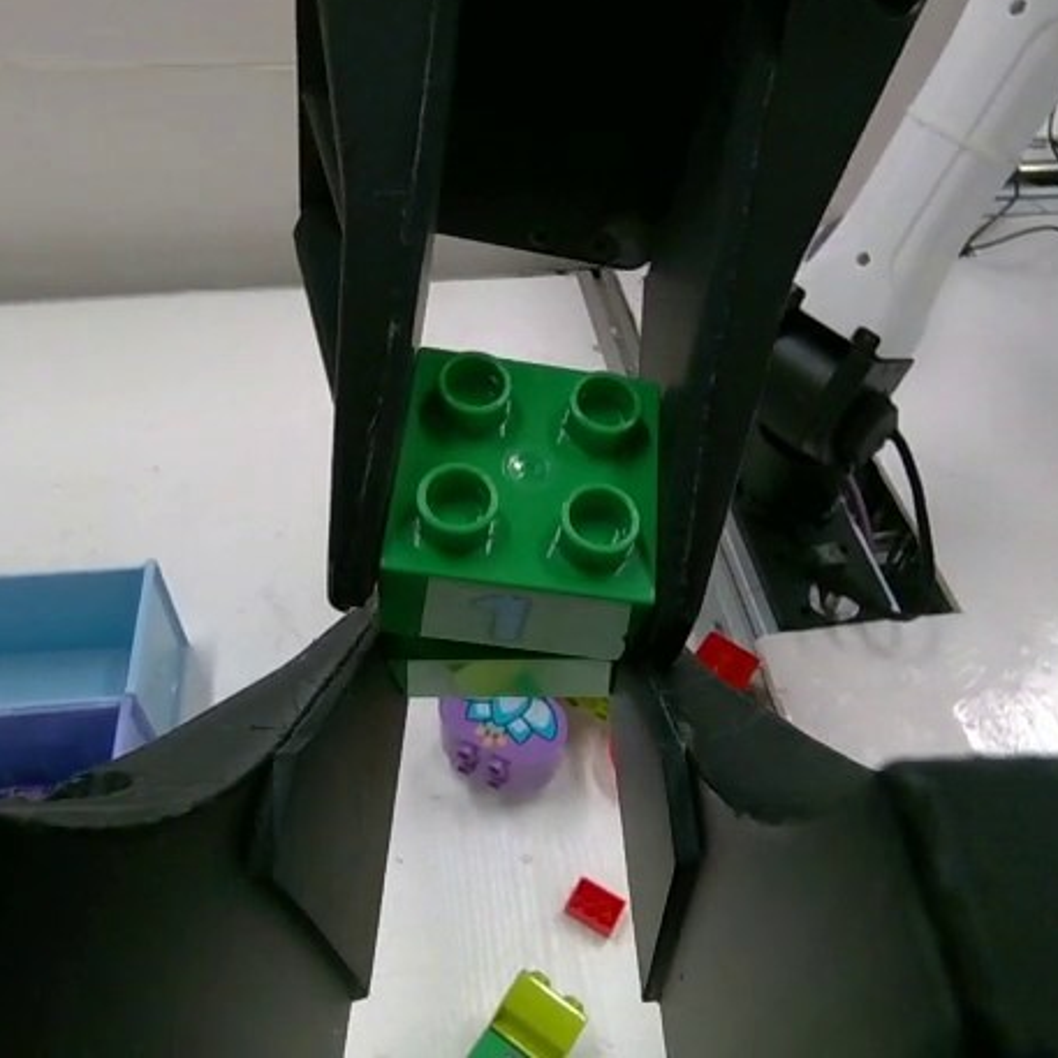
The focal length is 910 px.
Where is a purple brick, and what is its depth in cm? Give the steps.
Location: (503, 744)
Edge pixels: (443, 745), (563, 745)
Size in the image = 563 - 443 = 120 px
Physical size ≈ 5.8 cm
Depth = focal length * physical size / size in the image = 910 * 5.8 / 120 = 44.0 cm
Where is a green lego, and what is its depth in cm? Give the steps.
Location: (519, 542)
Edge pixels: (509, 646), (545, 365)
Size in the image = sqrt((545 - 509)^2 + (646 - 365)^2) = 283 px
Physical size ≈ 3.7 cm
Depth = focal length * physical size / size in the image = 910 * 3.7 / 283 = 11.9 cm
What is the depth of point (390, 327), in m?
0.102
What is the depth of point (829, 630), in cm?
52.6
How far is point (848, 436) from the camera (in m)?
0.481
